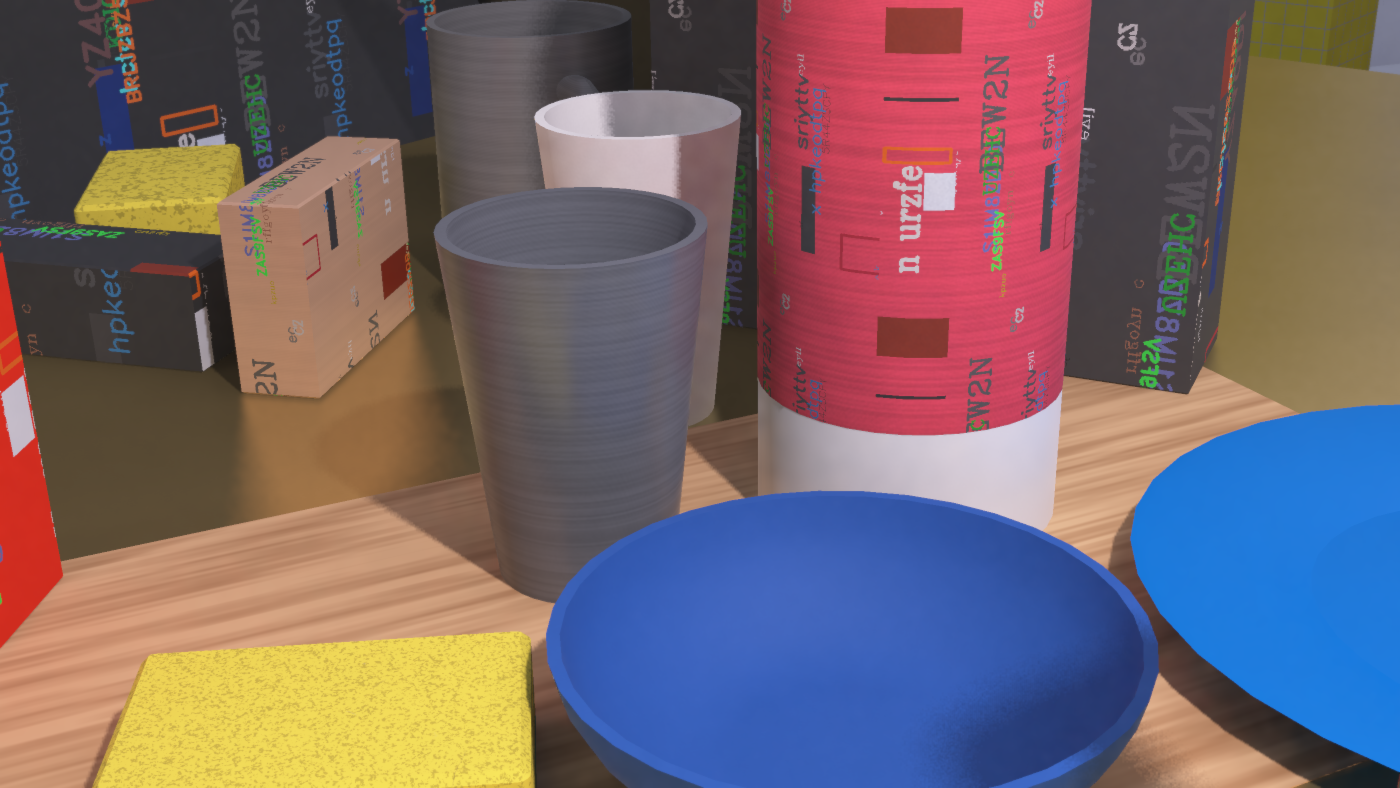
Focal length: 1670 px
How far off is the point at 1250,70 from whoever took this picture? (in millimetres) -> Around 1032 mm
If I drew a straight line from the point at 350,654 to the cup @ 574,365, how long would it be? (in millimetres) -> Around 88 mm
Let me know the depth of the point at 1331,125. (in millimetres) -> Around 904 mm
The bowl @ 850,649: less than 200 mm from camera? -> No
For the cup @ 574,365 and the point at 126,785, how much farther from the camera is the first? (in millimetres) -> Around 76 mm
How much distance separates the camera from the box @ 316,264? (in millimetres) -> Around 568 mm
